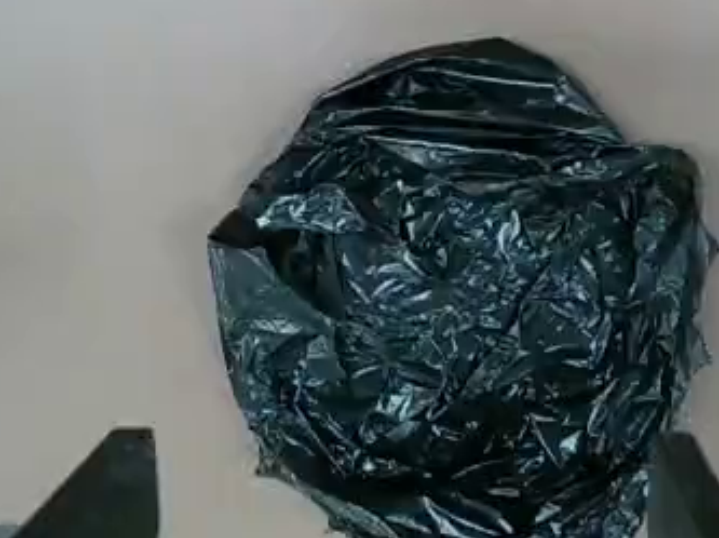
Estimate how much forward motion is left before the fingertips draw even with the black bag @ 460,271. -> 41.3 cm
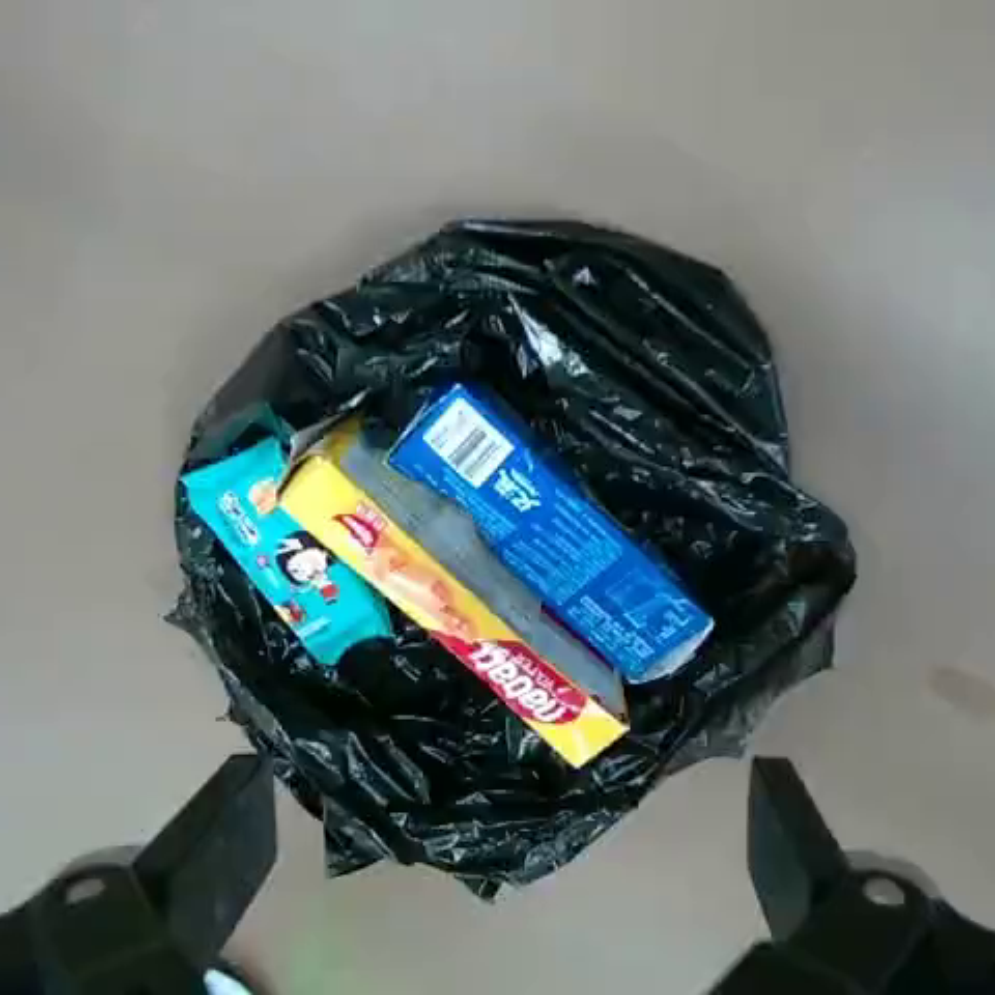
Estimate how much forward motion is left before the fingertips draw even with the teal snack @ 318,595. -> 28.0 cm
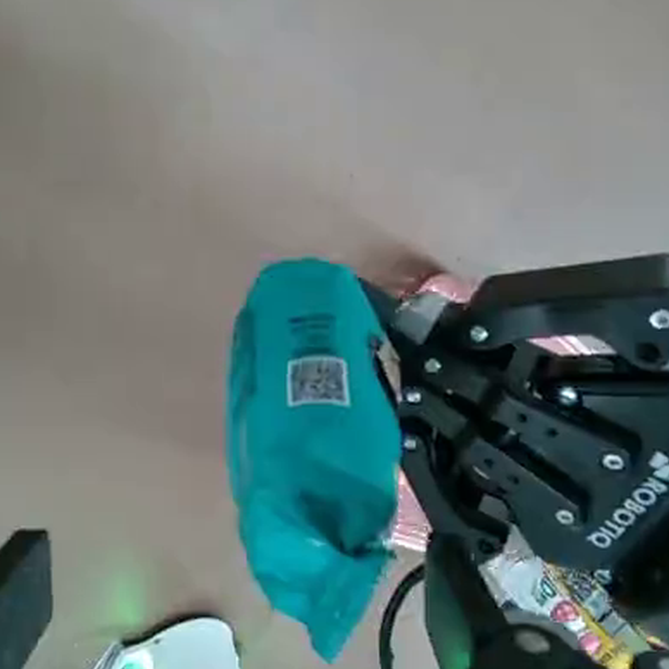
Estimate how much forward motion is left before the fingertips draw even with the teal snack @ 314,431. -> 0.6 cm
